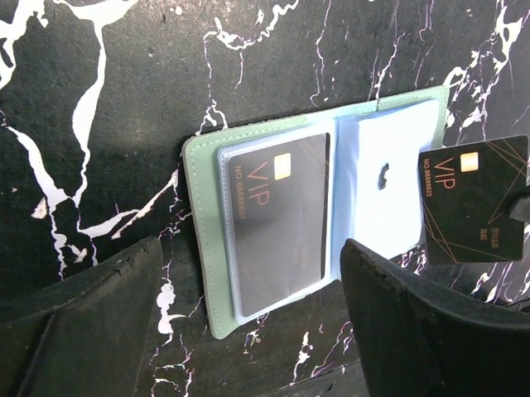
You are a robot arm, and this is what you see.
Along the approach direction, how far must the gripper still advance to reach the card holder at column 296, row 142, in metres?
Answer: 0.037 m
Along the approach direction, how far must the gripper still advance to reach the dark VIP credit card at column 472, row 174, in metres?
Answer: 0.058 m
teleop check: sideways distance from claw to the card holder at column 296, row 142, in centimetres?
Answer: right 2.0 cm
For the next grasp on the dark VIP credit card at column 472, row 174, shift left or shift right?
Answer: right
